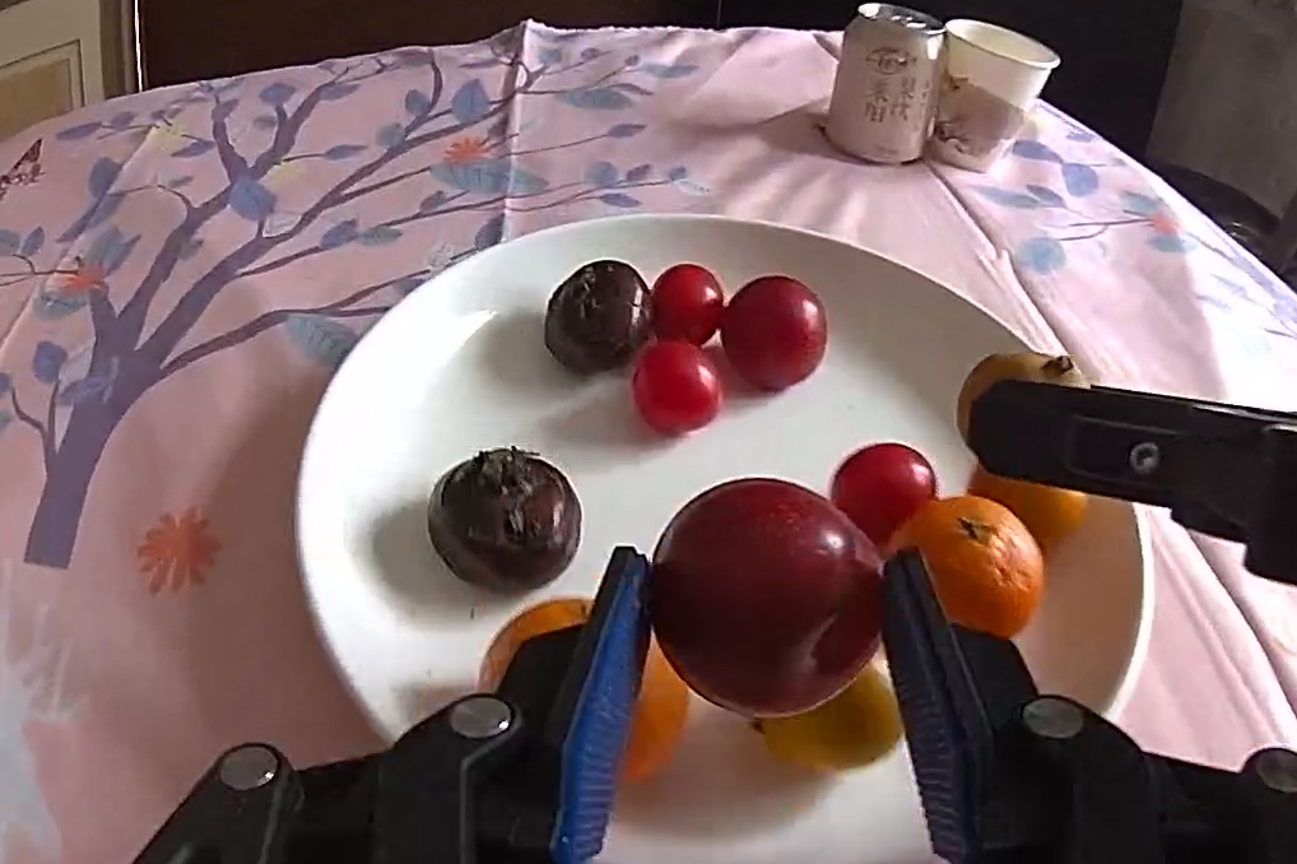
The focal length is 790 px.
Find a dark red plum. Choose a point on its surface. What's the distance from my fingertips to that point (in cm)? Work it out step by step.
Where the fingertips would meet: pixel (762, 581), depth ≈ 13.1 cm
Dark red plum: pixel (770, 594), depth ≈ 11.5 cm
Ahead = object depth - fingertip depth = 11.5 - 13.1 = -1.6 cm
Right of the fingertips ≈ 0.1 cm
Down from the fingertips ≈ -0.2 cm
Straight-line distance = √(ahead² + right² + down²) = √((-1.6)² + 0.1² + (-0.2)²) = 1.6 cm
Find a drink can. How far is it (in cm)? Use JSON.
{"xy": [884, 82], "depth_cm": 43.7}
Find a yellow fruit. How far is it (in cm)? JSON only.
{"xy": [840, 732], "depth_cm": 16.2}
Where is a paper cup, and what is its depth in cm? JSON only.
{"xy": [989, 94], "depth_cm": 44.6}
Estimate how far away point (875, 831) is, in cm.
15.8
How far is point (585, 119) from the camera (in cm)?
45.2
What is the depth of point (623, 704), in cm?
9.7
